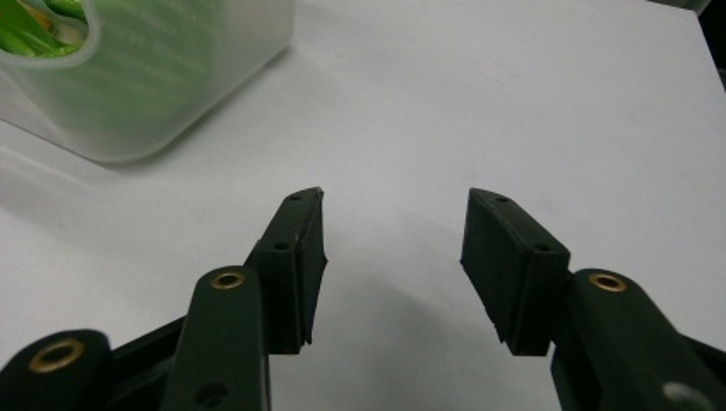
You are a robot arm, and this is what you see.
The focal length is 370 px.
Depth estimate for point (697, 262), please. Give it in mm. about 141 millimetres
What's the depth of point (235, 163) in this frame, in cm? about 15.4 centimetres
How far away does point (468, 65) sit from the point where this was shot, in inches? about 8.5 inches
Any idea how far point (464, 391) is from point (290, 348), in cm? about 5.9 centimetres
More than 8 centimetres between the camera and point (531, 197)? yep
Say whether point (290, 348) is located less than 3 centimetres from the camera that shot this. nope
